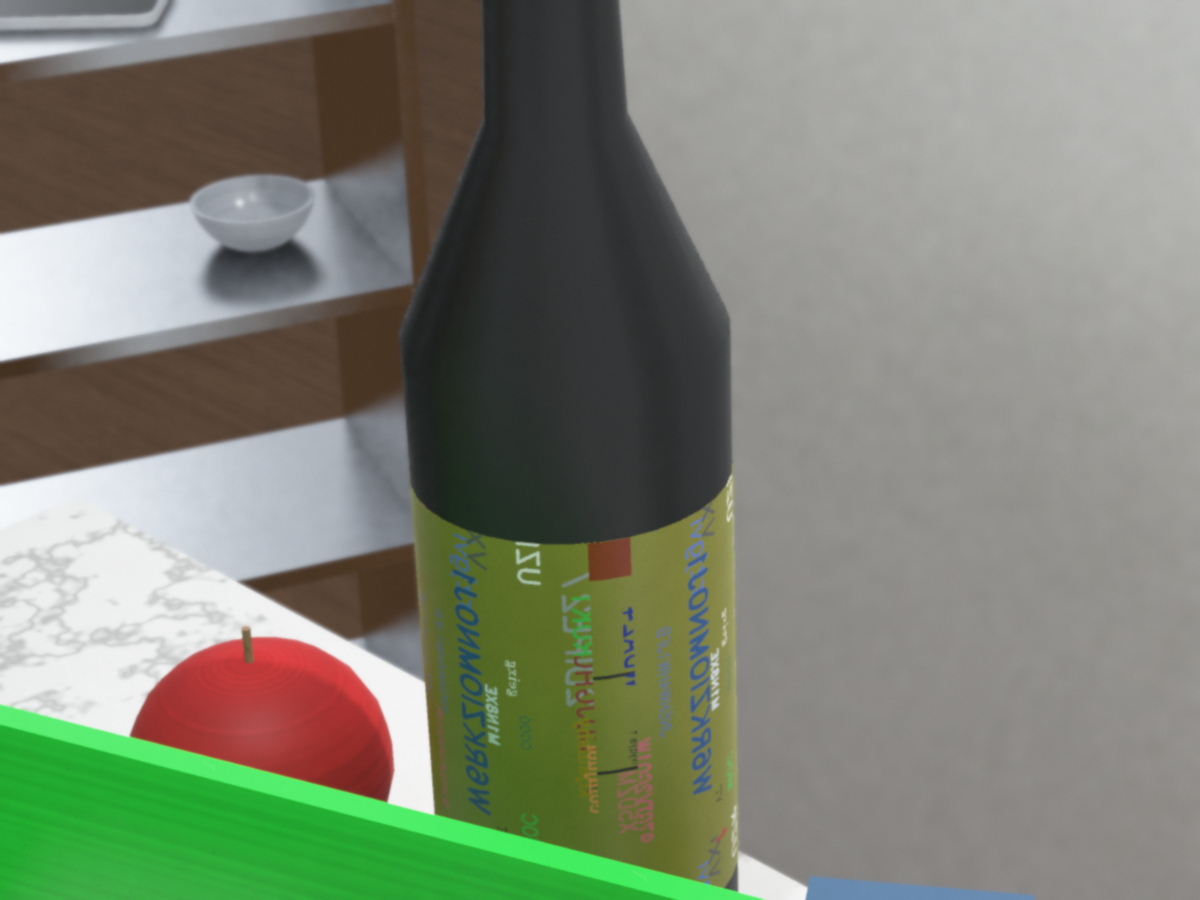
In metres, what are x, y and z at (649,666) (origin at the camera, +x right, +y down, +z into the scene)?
(0.011, 0.050, 0.640)

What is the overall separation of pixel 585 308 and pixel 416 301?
4.6cm

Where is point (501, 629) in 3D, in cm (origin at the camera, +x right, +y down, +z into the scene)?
(-2.2, 4.1, 63.5)

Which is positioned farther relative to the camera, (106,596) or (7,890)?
(106,596)

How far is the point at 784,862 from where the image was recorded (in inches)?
44.90

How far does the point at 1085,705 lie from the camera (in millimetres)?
986

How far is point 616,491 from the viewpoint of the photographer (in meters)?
0.616

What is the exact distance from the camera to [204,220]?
1765 mm

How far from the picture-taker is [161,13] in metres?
1.645

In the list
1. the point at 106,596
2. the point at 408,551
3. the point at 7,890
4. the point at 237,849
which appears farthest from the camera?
the point at 408,551

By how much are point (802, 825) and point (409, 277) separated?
0.694m

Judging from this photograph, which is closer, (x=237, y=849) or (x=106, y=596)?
(x=237, y=849)

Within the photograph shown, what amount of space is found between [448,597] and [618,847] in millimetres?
74

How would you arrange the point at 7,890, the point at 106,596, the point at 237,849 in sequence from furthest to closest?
the point at 106,596
the point at 7,890
the point at 237,849

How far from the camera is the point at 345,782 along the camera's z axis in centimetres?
73.1

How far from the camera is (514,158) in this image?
23.74 inches

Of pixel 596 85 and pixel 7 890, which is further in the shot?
pixel 7 890

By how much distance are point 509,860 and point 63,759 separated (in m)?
0.110

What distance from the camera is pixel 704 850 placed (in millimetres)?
675

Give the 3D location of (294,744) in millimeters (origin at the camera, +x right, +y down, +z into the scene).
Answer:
(-79, 77, 724)

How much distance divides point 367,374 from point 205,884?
129.0 cm

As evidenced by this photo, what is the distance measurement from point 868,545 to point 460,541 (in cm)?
42.8

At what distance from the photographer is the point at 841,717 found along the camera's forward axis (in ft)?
3.554
